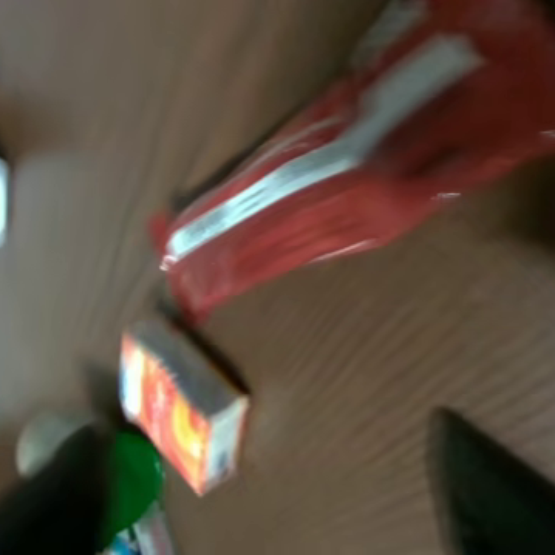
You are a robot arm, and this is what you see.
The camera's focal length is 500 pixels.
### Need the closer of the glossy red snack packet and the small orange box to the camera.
The glossy red snack packet is nearer the lens.

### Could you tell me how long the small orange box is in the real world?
0.083m.

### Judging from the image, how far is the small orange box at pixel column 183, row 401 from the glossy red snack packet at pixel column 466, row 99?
It comes to 0.170m.

